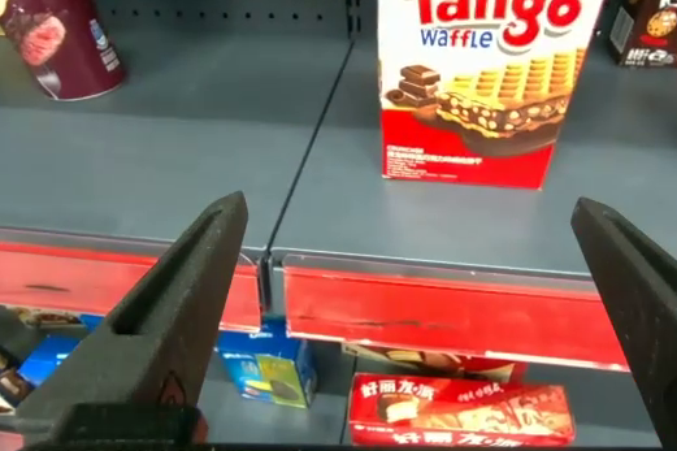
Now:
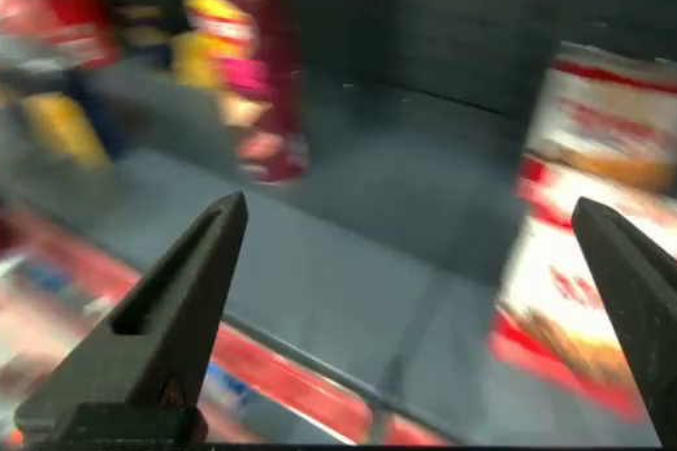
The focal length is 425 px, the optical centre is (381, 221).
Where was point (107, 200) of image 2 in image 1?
out of view
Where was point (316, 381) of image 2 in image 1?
hidden
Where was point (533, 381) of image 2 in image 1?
[441, 189]
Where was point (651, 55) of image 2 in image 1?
out of view
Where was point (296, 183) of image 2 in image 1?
[117, 94]
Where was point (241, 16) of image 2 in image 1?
out of view
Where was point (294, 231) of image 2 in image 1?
[124, 137]
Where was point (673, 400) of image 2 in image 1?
on the gripper
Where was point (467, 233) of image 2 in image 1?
[333, 93]
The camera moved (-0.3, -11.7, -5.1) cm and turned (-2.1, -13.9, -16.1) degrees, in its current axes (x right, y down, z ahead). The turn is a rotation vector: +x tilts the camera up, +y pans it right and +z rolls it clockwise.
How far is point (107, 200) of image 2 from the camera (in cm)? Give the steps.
Match in image 1: out of view, so can't triangulate
Estimated depth ≈ 40.5 cm
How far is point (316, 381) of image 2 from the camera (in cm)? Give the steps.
Match in image 1: hidden, so can't triangulate
Estimated depth ≈ 29.9 cm
